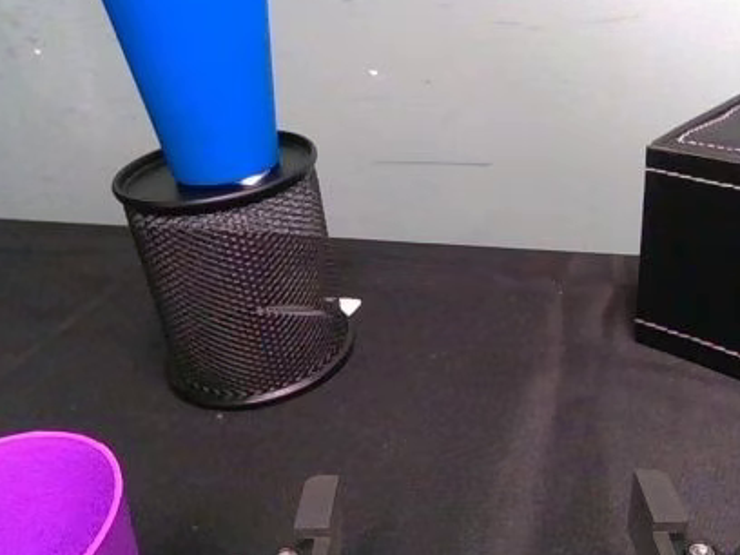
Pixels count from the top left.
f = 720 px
How far is the surface at <115, 89> from where the picture was taken?
=> 81.7 cm
Is the surface at <691, 419> nearer to the point the photo was taken from than the surface at <80, 17>? Reply YES or NO.
=> YES
how far away is the surface at <115, 95> from the camera in this shot
=> 82.1 cm
Is the surface at <142, 60> more distant from the camera than 56 cm? Reply YES or NO.
=> NO
I'd like the distance from the camera to the surface at <450, 403>.
=> 30.0 cm
At what distance from the camera does the surface at <262, 48> appear?
=> 27.2 cm
